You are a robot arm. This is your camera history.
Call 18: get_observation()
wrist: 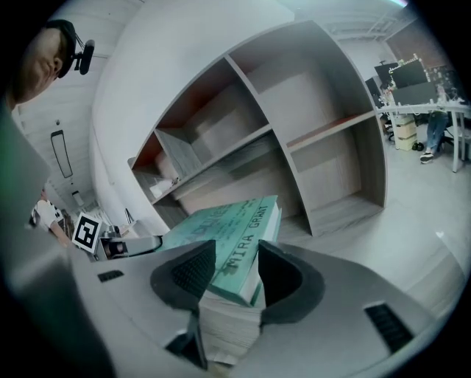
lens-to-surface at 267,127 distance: 0.212 metres
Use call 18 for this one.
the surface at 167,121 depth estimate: 0.310 metres
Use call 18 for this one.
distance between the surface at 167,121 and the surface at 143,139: 0.348 metres
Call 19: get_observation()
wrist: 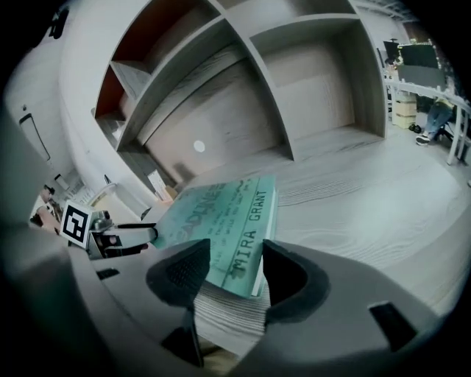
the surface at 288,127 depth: 0.190 metres
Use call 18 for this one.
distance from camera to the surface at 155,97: 0.377 metres
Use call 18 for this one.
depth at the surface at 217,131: 0.375 metres
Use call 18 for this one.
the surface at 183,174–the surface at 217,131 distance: 0.195 metres
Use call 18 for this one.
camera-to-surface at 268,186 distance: 0.401 metres
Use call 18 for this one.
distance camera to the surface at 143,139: 0.497 metres
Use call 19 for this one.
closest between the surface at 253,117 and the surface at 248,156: The surface at 253,117
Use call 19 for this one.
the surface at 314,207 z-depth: 0.139 metres
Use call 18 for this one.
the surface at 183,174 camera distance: 0.348 metres
